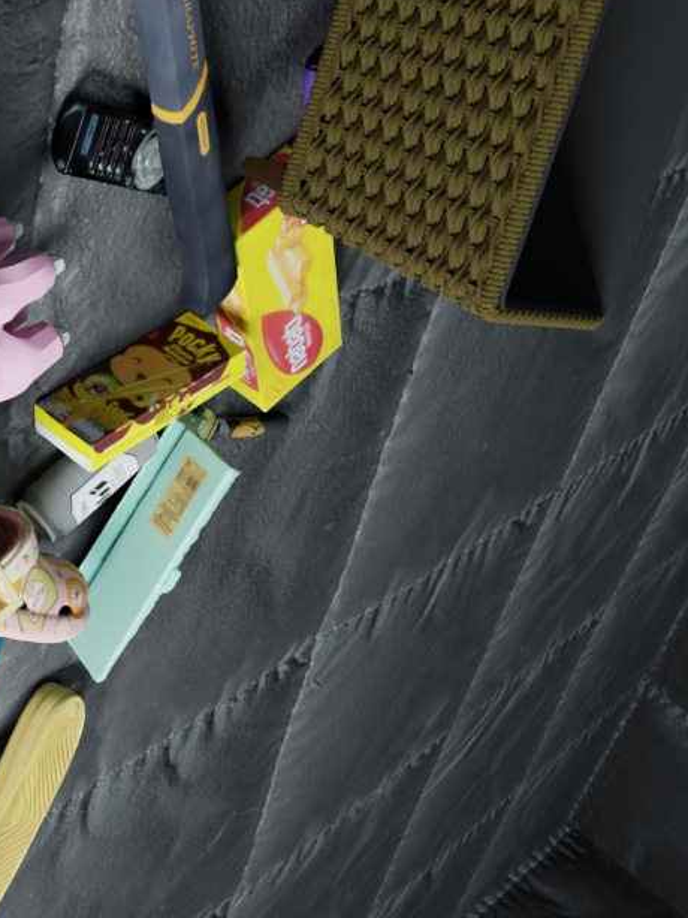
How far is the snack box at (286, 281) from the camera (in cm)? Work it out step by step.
Edge pixels: (249, 180), (267, 410)
True span ≈ 17.3 cm
Span in the image = √((267 - 249)² + (410 - 180)²) = 231 px
Focal length ≈ 1370 px
Distance = focal length × true span / span in the image = 1370 × 17.3 / 231 = 102.6 cm
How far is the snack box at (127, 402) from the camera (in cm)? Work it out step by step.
Edge pixels: (52, 446), (227, 337)
True span ≈ 14.4 cm
Span in the image = √((227 - 52)² + (446 - 337)²) = 206 px
Distance = focal length × true span / span in the image = 1370 × 14.4 / 206 = 95.8 cm
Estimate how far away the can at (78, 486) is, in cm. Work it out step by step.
Edge pixels: (42, 538), (157, 435)
True span ≈ 11.1 cm
Span in the image = √((157 - 42)² + (538 - 435)²) = 154 px
Distance = focal length × true span / span in the image = 1370 × 11.1 / 154 = 98.7 cm
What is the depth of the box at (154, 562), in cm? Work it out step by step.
Edge pixels: (208, 443), (79, 659)
True span ≈ 18.7 cm
Span in the image = √((208 - 79)² + (659 - 443)²) = 252 px
Distance = focal length × true span / span in the image = 1370 × 18.7 / 252 = 101.7 cm
